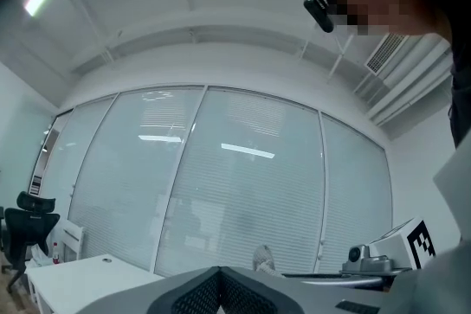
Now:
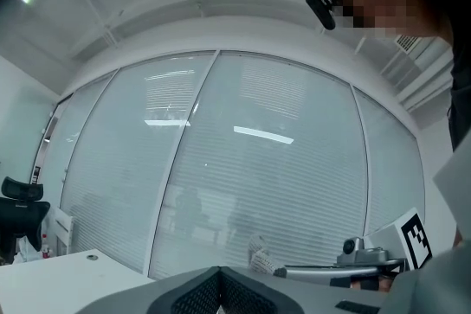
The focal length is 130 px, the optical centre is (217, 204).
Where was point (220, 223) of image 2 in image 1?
[207, 231]
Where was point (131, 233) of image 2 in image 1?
[139, 240]
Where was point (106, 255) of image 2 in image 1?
[119, 259]
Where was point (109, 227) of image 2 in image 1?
[120, 236]
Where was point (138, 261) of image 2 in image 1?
[144, 265]
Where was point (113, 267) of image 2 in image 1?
[126, 267]
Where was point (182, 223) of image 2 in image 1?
[180, 231]
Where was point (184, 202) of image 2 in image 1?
[181, 216]
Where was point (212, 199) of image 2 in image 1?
[201, 214]
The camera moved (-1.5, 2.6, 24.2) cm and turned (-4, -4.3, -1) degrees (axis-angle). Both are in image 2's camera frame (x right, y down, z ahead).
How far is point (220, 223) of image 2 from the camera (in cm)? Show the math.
In image 1: (207, 231)
Lens distortion: small
Corrected for the turn = (207, 231) rotated by (4, 4.3, 1) degrees = (216, 221)
Shift in x = 216 - 220 = -4 px, too small to triangulate
Estimated depth ≈ 56.2 cm
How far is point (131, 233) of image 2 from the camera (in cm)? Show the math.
In image 1: (139, 240)
Lens distortion: too large to triangulate
Estimated depth ≈ 60.8 cm
